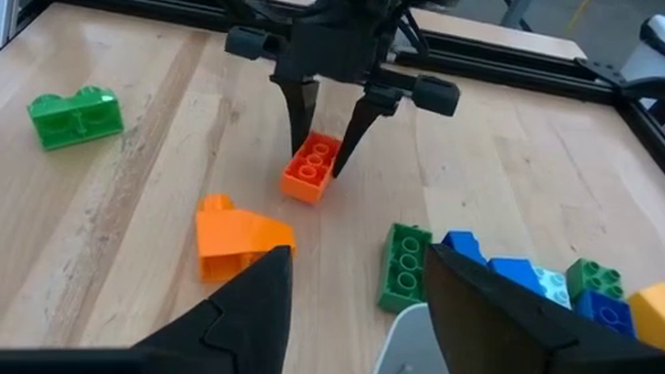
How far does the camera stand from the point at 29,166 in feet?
1.034

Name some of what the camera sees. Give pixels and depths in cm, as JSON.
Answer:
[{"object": "orange sloped brick", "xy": [232, 239], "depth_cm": 27.5}]

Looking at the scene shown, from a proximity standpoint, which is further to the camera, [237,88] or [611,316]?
[237,88]

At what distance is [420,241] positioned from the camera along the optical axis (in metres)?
0.326

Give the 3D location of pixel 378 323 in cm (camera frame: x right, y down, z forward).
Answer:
(3.1, 9.3, 29.1)

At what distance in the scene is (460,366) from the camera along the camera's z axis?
8.5 cm

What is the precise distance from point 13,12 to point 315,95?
0.330m

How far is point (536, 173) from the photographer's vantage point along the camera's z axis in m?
0.445

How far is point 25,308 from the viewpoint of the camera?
0.805 ft

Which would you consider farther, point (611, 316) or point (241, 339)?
point (611, 316)

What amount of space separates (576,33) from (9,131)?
10.822 ft

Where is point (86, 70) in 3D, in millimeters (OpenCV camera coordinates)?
(-243, -115, 406)

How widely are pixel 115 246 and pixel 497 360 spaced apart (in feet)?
0.913

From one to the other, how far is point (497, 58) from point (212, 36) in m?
0.373

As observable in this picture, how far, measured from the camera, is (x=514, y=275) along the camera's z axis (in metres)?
0.304

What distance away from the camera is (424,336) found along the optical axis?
0.713ft

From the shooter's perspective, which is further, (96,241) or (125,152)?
(125,152)

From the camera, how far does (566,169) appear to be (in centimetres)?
46.3
